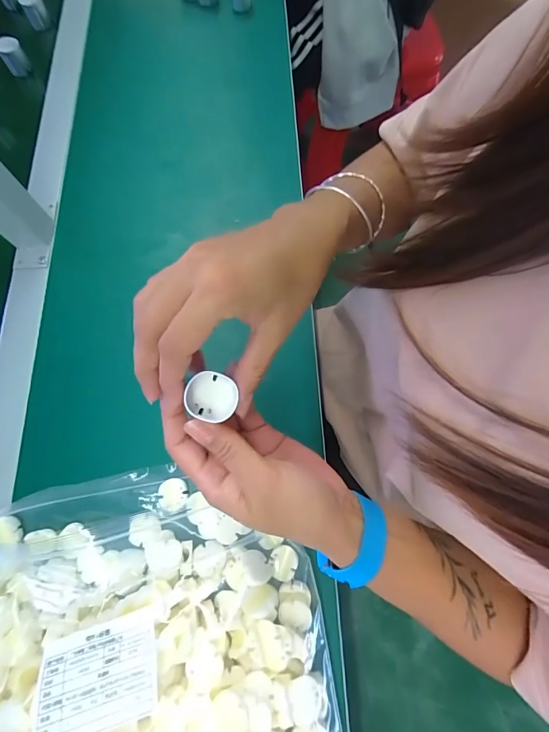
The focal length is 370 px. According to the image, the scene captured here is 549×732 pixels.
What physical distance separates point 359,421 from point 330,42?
2.709ft

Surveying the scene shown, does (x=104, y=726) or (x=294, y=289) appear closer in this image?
(x=294, y=289)

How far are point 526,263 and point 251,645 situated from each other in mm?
316

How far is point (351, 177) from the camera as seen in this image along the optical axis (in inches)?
11.06

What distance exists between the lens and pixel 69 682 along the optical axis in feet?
0.873

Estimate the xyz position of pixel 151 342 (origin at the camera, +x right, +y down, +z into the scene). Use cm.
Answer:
(-6.5, -1.3, 19.7)

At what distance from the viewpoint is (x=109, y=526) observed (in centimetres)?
34.5

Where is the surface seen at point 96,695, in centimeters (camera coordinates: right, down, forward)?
(-11.8, 21.6, 26.1)

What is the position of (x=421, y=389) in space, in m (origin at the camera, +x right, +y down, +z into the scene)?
(0.091, 0.014, 0.233)

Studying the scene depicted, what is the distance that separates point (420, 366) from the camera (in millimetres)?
233

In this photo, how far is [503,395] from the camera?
193 millimetres

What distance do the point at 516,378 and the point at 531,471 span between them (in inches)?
1.77

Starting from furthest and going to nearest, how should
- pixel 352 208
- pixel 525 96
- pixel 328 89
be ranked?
pixel 328 89, pixel 352 208, pixel 525 96

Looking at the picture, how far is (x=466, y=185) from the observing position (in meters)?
0.194

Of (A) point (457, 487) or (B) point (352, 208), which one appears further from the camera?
(B) point (352, 208)

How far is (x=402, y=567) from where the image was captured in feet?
0.839

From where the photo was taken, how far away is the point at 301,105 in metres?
1.052

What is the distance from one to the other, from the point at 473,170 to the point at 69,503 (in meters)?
0.403

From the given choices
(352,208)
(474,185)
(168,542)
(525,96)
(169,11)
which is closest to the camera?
(525,96)

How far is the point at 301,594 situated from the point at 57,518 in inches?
8.94

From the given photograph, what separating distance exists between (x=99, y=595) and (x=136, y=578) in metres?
0.031

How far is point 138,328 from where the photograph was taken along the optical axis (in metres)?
0.197

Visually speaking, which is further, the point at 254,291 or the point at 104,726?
the point at 104,726
